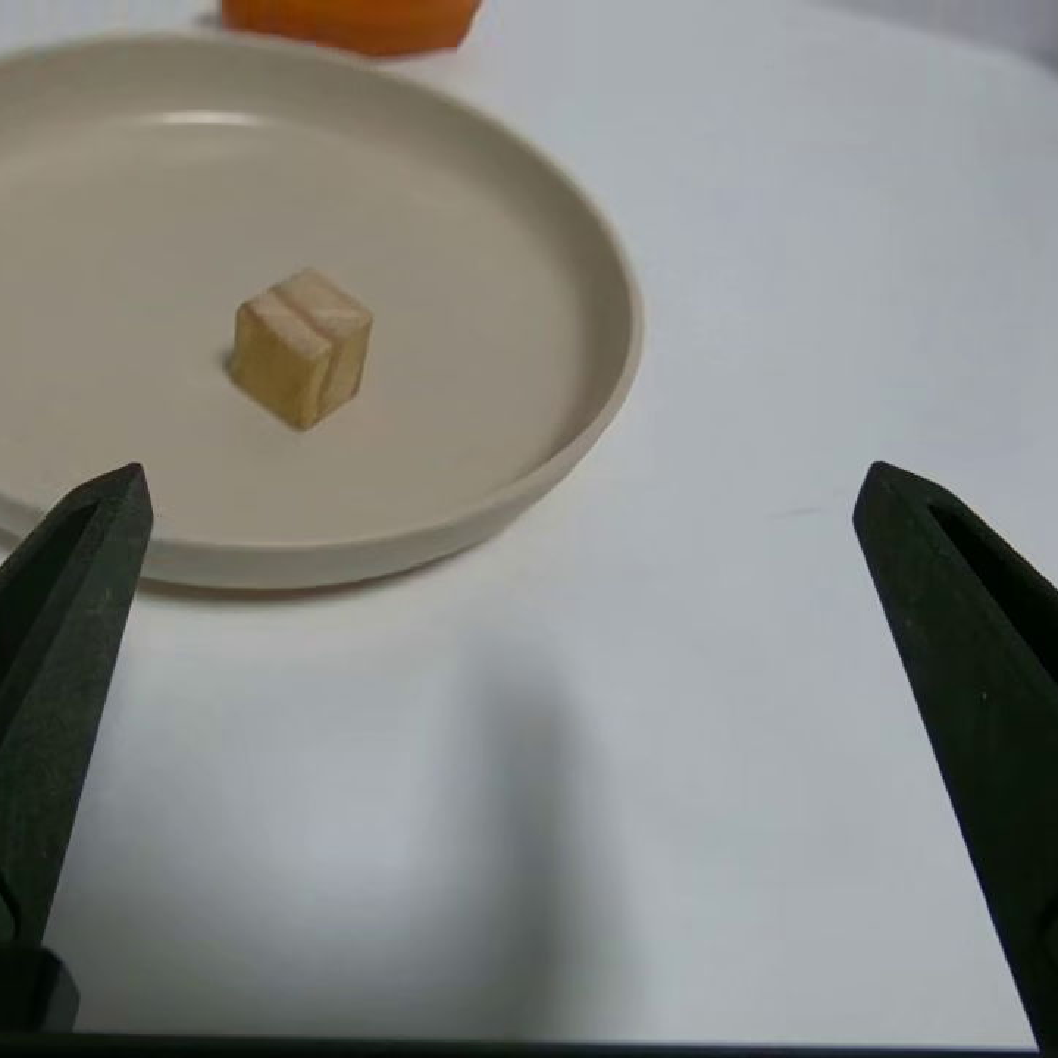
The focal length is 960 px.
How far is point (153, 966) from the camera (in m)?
0.168
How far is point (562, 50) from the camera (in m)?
0.425
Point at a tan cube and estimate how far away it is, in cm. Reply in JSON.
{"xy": [301, 325], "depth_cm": 23.5}
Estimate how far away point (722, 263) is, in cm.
34.6
